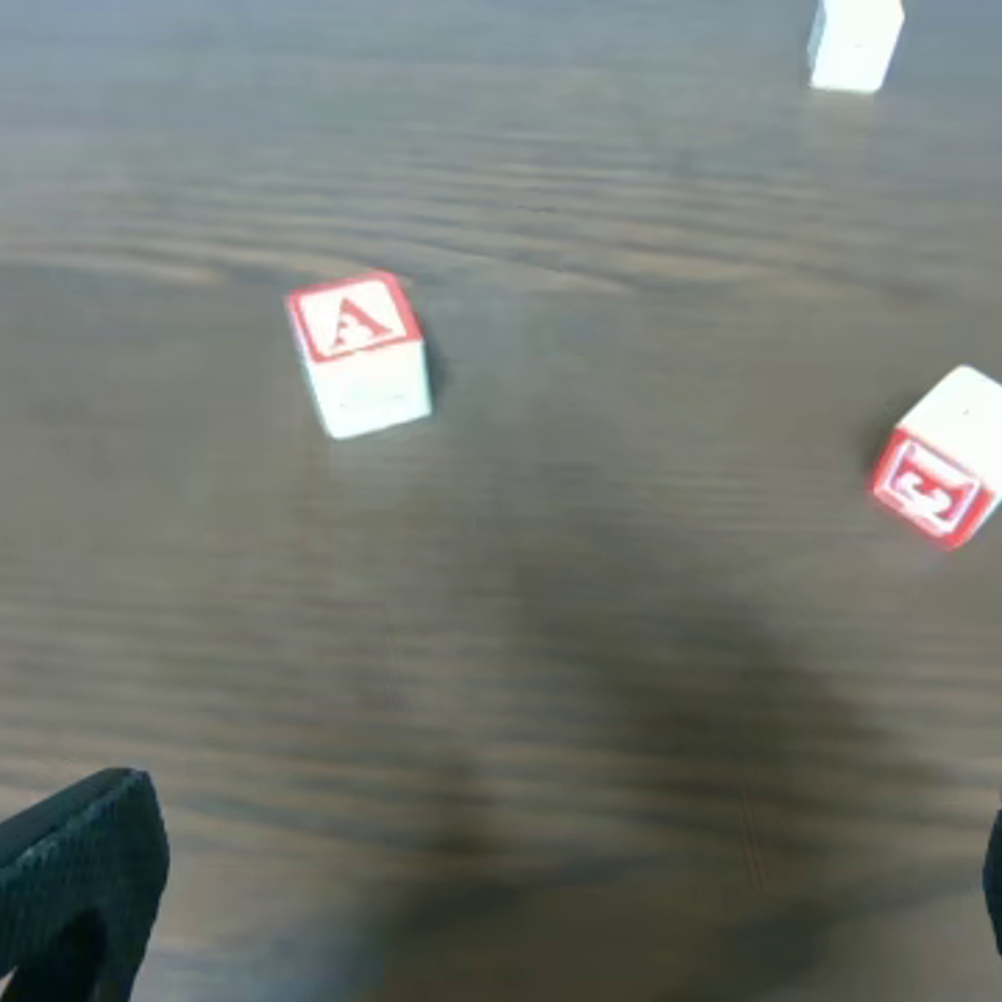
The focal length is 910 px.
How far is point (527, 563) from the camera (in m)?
0.237
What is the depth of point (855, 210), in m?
0.333
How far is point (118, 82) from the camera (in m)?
0.358
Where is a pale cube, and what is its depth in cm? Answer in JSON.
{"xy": [844, 40], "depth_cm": 36.7}
